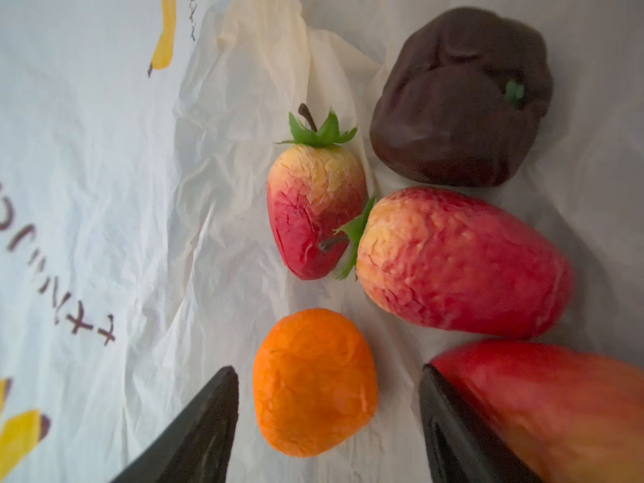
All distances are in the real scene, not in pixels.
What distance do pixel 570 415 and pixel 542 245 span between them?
0.139 feet

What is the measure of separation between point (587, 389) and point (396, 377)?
7.9 cm

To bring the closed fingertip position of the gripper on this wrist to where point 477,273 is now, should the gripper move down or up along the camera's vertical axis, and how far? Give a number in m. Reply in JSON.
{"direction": "up", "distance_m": 0.039}

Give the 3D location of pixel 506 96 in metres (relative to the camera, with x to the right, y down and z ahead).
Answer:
(0.060, -0.044, 0.085)

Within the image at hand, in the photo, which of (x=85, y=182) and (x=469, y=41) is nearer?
(x=469, y=41)

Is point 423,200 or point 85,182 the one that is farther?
point 85,182

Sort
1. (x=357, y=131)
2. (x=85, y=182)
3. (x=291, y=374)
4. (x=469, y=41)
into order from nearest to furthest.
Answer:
(x=469, y=41) → (x=291, y=374) → (x=357, y=131) → (x=85, y=182)

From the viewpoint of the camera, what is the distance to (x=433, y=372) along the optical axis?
0.286 feet

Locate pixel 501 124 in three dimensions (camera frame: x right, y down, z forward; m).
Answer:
(0.057, -0.034, 0.083)

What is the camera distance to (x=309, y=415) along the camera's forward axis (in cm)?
10.8

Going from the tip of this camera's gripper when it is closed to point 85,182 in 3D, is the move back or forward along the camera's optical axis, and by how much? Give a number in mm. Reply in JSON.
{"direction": "forward", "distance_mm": 179}

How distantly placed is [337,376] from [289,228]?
0.064 metres

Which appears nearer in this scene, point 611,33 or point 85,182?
point 611,33

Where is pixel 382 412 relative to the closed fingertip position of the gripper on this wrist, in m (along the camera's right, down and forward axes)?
(0.028, 0.032, 0.042)

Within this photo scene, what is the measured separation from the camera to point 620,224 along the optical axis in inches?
3.50

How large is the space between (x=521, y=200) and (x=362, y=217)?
0.215ft

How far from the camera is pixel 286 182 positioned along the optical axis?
5.03 inches

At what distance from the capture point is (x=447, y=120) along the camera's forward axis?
0.088 m

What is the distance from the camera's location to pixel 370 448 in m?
0.140

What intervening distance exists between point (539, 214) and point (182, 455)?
13.7cm

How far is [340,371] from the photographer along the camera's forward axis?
0.111 m

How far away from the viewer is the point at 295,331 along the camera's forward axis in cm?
12.0

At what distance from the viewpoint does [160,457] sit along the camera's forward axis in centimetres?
6.1

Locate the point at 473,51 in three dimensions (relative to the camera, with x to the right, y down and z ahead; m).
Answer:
(0.049, -0.057, 0.085)

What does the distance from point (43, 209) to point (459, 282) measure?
401 millimetres

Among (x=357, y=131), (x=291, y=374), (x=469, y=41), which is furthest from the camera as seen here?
(x=357, y=131)

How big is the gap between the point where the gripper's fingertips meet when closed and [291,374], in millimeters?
20
